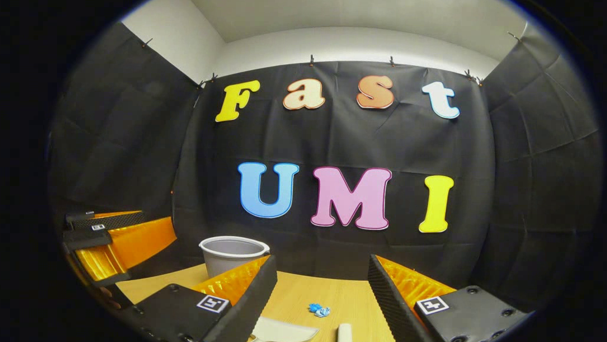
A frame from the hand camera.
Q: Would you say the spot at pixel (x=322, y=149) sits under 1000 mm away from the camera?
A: yes
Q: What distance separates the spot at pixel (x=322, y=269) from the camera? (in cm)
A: 76.3 cm or so.
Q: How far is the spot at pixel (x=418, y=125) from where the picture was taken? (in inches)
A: Roughly 30.1 in from the viewpoint.
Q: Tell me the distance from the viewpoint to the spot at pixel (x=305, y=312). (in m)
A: I'd say 0.448 m.
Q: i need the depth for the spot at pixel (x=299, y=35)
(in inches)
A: It's 46.6 in away.
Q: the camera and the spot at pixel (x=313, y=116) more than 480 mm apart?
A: yes
